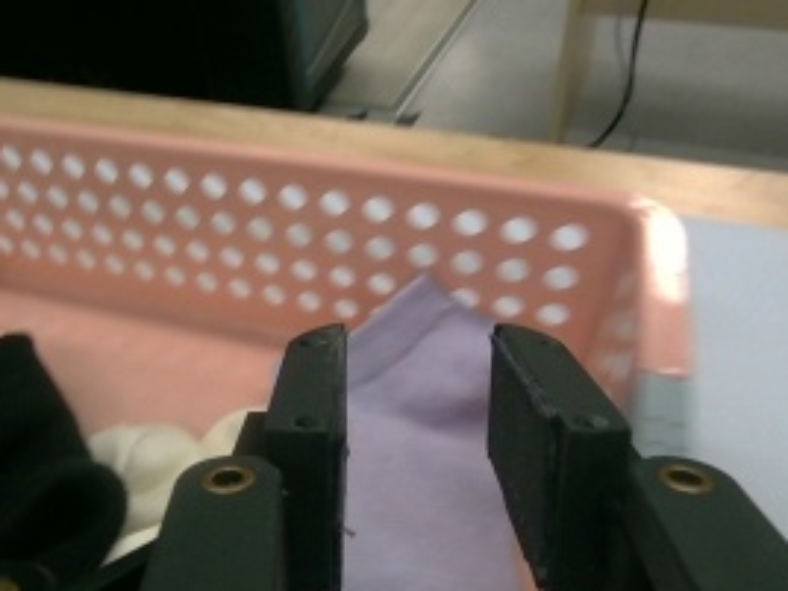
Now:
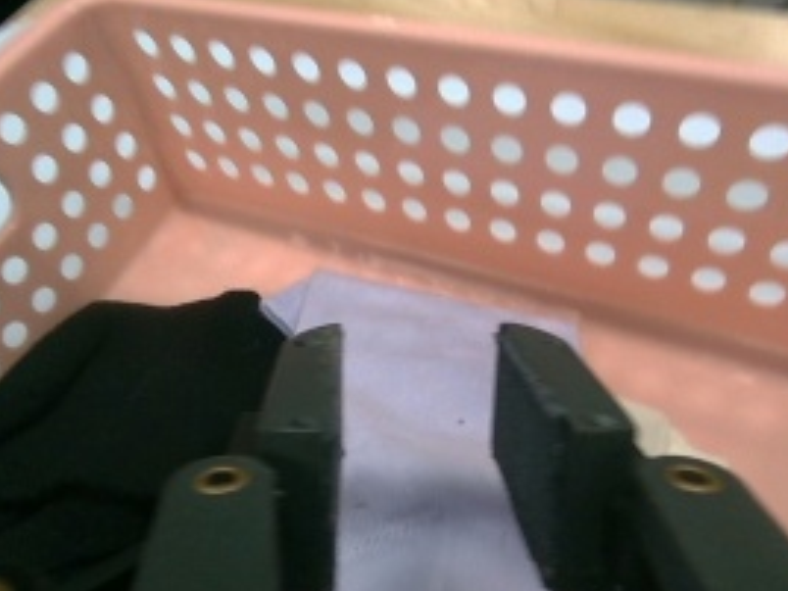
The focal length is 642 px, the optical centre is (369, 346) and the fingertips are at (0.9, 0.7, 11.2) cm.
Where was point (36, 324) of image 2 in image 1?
out of view
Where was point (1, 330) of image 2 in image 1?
out of view
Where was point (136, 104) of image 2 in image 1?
out of view
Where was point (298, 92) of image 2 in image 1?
[115, 192]
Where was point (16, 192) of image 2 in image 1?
out of view
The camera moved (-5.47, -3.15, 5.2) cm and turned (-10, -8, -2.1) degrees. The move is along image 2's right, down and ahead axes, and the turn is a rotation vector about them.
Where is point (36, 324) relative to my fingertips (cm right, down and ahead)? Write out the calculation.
In image 1: out of view, so can't triangulate
Depth ≈ 21.1 cm
Right of the camera = (x − centre x) × depth ÷ focal length = (36 − 369) × 21.1 ÷ 642 = -10.9 cm
Down from the camera = (y − centre y) × depth ÷ focal length = (324 − 346) × 21.1 ÷ 642 = -0.7 cm
From the fingertips = (right, down, depth) − fingertips = (-10.9, -0.7, 21.1) − (0.9, 0.7, 11.2) = (-11.8, -1.4, 9.9) cm
If I closed now, would that point be between the fingertips? no
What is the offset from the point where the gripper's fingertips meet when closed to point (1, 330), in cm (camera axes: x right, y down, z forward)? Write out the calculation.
In image 1: out of view, so can't triangulate
Depth ≈ 20.1 cm
Right of the camera = (x − centre x) × depth ÷ focal length = (1 − 369) × 20.1 ÷ 642 = -11.5 cm
Down from the camera = (y − centre y) × depth ÷ focal length = (330 − 346) × 20.1 ÷ 642 = -0.5 cm
From the fingertips = (right, down, depth) − fingertips = (-11.5, -0.5, 20.1) − (0.9, 0.7, 11.2) = (-12.4, -1.2, 8.9) cm
If I closed now, would that point be between the fingertips? no
